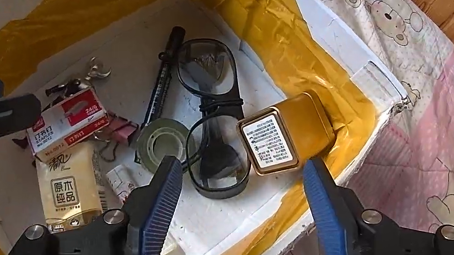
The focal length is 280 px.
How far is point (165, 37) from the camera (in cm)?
27.0
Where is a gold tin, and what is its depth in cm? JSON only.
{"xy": [278, 135], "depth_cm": 19.0}
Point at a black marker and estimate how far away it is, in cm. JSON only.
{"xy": [161, 77], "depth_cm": 24.0}
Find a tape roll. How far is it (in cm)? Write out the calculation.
Location: (161, 143)
Edge pixels: (135, 141), (184, 149)
Size in pixels = √((184 - 135)² + (149 - 141)²) = 50 px
Real size ≈ 3.9 cm
Distance from the camera = focal length × real size / size in pixels = 280 × 3.9 / 50 = 21.8 cm
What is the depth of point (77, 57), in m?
0.242
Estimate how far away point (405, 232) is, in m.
0.069
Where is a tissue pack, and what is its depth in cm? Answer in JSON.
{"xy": [68, 190], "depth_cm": 17.6}
